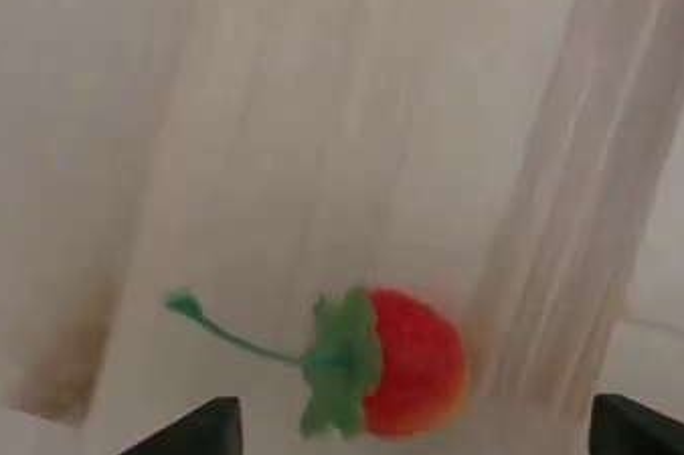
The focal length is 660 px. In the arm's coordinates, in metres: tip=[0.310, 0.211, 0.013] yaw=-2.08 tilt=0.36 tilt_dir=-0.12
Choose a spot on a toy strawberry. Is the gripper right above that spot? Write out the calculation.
Toy strawberry: pixel (389, 365)
Where the gripper would land: (414, 423)
Error right in the picture: about -0.004 m
Error up in the picture: about 0.010 m
Picture right, in the arm's axes = (cos(yaw), sin(yaw)) = (cos(-2.08), sin(-2.08)) = (-0.487, -0.873)
Picture up, in the arm's axes = (-sin(yaw), cos(yaw)) = (0.873, -0.487)
Move = error right * picture right + error up * picture up = -0.004 * (-0.487, -0.873) + 0.010 * (0.873, -0.487) = (0.011, -0.001) m
New position = tip + move = (0.310, 0.211) + (0.011, -0.001) = (0.321, 0.210) m
Distance to move = sqrt(0.011^2 + (-0.001)^2) = 0.011 m
Lined up (within 0.02 m)? 0.011 < 0.02, so yes
